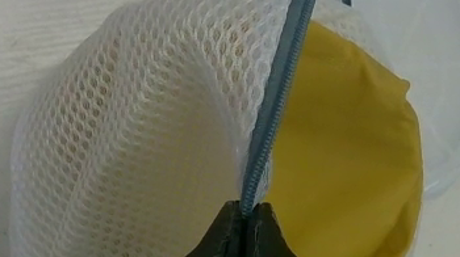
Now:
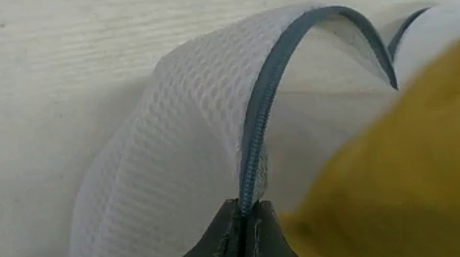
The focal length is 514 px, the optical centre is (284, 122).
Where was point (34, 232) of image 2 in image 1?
out of view
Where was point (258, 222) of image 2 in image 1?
on the gripper
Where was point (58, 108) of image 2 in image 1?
out of view
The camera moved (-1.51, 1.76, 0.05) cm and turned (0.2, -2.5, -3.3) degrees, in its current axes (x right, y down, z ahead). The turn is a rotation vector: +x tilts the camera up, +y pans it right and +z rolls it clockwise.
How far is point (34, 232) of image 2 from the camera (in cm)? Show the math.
Match in image 1: out of view, so can't triangulate
Depth: about 21.2 cm
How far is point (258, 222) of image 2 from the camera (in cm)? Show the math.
Match in image 1: it moves with the camera, so can't triangulate
Depth: about 12.2 cm
